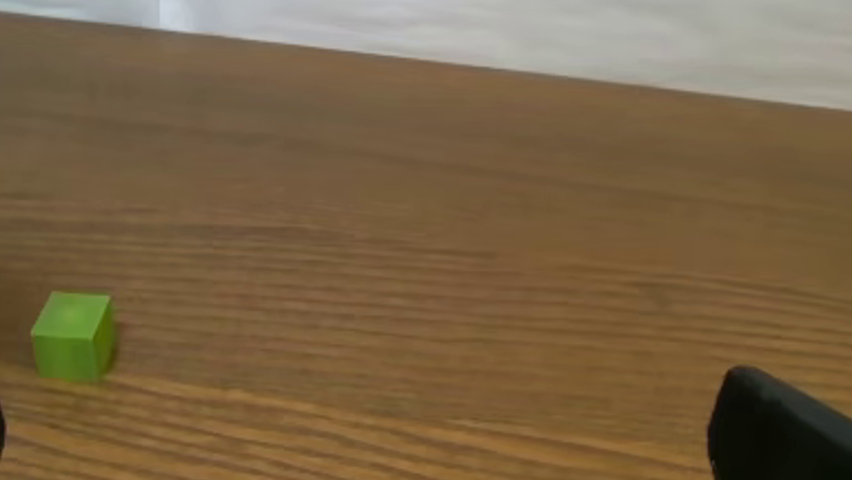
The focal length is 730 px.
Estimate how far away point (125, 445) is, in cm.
28.9
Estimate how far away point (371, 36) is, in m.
0.627
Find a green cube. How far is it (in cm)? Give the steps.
Pixel: (72, 332)
Endpoints: (73, 294), (73, 378)
Apparent size = 378 − 294 = 84 px
Actual size ≈ 3.6 cm
Distance from the camera = focal length × actual size / apparent size = 730 × 3.6 / 84 = 31.3 cm
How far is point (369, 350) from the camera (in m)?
0.344
